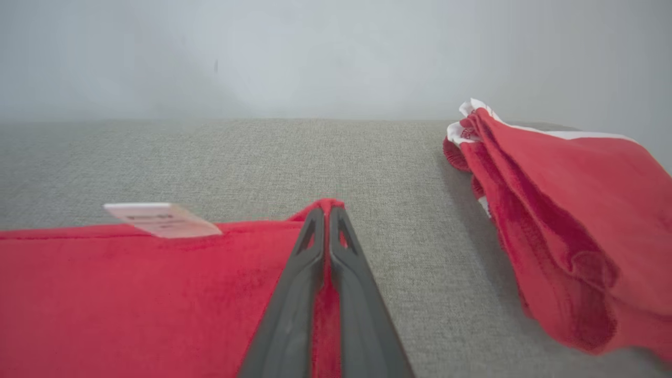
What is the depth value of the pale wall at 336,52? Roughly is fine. It's 0.34 m away.
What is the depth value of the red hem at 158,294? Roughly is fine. It's 0.13 m away.
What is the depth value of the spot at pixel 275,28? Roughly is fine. It's 0.32 m away.
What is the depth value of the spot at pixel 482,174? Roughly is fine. It's 0.15 m away.
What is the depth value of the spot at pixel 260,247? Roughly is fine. It's 0.15 m away.
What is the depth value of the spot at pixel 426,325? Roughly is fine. It's 0.12 m away.
